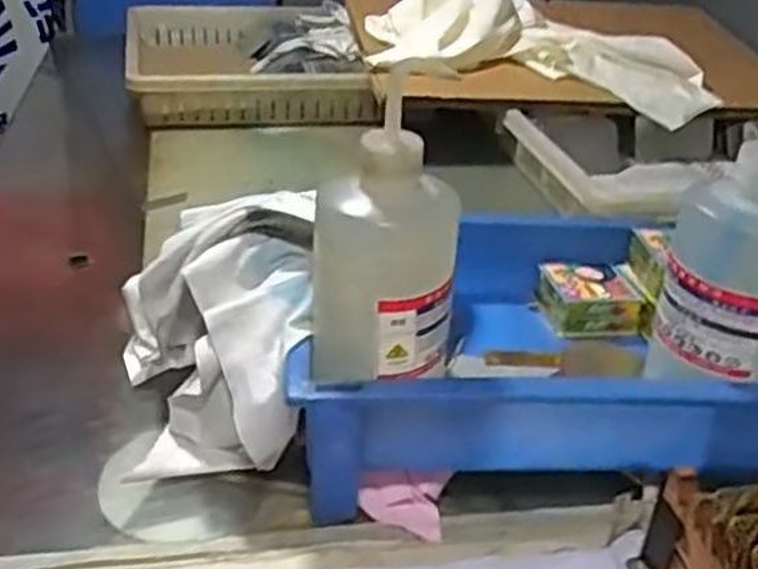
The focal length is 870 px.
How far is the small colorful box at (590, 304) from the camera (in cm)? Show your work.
Edges: (536, 301), (646, 301)
Physical size ≈ 7.4 cm
Apparent size = 646 - 536 = 110 px
Depth = focal length × physical size / apparent size = 870 × 7.4 / 110 = 58.5 cm
